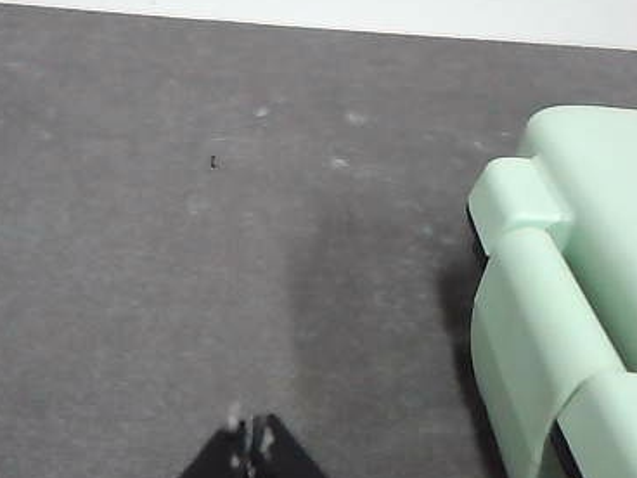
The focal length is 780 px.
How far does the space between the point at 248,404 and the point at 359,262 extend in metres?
0.114

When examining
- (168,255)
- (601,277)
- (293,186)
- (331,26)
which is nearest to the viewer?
(601,277)

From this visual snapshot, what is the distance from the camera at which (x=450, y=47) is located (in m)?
0.686

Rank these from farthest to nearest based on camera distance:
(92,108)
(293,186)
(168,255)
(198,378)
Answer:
(92,108) > (293,186) > (168,255) > (198,378)

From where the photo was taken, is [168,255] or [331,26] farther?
[331,26]

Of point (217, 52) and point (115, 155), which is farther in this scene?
point (217, 52)

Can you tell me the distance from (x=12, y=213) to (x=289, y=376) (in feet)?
0.570

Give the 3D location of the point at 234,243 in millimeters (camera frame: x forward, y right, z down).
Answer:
(385, -41, 2)

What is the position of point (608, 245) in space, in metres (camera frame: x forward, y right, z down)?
(0.256, 0.090, 0.002)

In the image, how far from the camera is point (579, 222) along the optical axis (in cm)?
27.3

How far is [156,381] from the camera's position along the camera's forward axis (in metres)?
0.295

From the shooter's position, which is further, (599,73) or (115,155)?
(599,73)

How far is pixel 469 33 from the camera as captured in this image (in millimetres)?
715

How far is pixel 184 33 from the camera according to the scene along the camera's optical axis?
0.651 meters

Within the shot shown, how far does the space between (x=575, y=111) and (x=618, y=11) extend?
1.417ft

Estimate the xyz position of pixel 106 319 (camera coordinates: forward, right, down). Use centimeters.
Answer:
(32.3, -8.9, 3.4)

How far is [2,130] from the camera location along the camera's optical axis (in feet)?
1.505

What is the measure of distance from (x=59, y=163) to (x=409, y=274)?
0.205 metres

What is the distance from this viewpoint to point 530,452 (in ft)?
0.767

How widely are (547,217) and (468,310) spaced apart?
0.091m

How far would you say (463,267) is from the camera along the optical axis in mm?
390

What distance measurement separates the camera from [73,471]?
0.254 meters

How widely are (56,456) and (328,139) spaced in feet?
0.958
